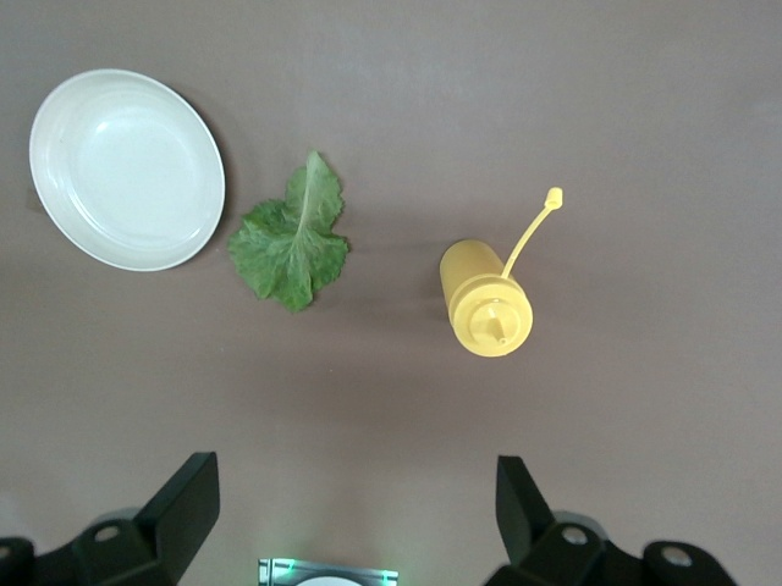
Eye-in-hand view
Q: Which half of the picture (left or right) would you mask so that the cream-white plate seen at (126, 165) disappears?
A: left
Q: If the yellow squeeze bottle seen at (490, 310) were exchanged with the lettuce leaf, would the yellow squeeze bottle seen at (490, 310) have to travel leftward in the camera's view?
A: yes
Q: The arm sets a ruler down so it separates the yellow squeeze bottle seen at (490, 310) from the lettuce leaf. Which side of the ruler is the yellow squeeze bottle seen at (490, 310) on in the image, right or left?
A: right
